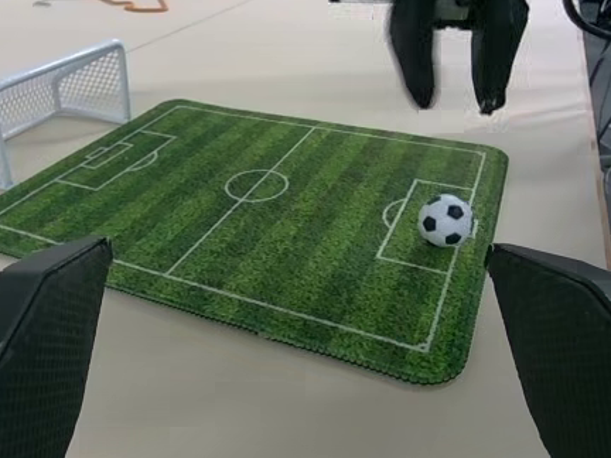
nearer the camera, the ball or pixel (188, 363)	Pixel (188, 363)
